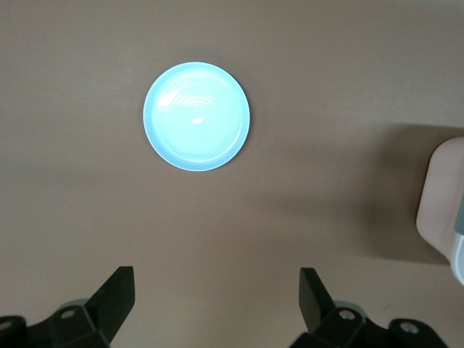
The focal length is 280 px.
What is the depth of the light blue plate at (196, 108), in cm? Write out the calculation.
Real size ≈ 18.5 cm
Edges: (196, 62), (196, 170)
Apparent size = 170 − 62 = 108 px
Depth = focal length × real size ÷ apparent size = 280 × 18.5 ÷ 108 = 48.0 cm
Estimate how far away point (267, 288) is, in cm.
56.5
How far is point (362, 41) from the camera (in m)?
0.47
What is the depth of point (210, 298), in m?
0.57
